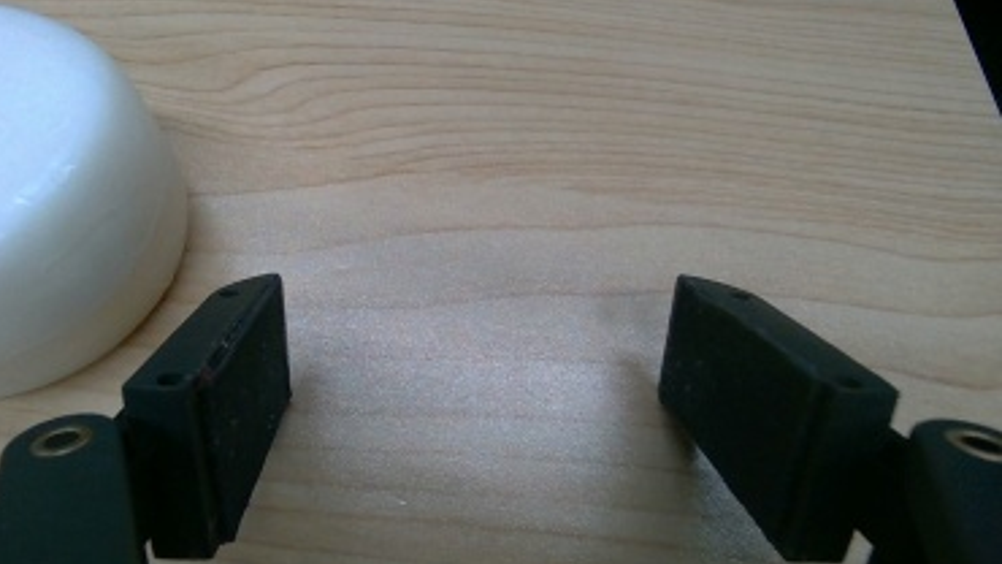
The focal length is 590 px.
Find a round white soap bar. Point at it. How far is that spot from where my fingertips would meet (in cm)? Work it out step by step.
Where the fingertips would meet: pixel (473, 329), depth ≈ 11.2 cm
Round white soap bar: pixel (20, 188), depth ≈ 8.2 cm
Ahead = object depth - fingertip depth = 8.2 - 11.2 = -3.0 cm
Right of the fingertips ≈ -6.6 cm
Down from the fingertips ≈ -2.1 cm
Total distance = √(ahead² + right² + down²) = √((-3.0)² + (-6.6)² + (-2.1)²) = 7.5 cm
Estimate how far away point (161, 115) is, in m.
0.137
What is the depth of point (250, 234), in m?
0.122
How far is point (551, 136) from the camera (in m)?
0.135
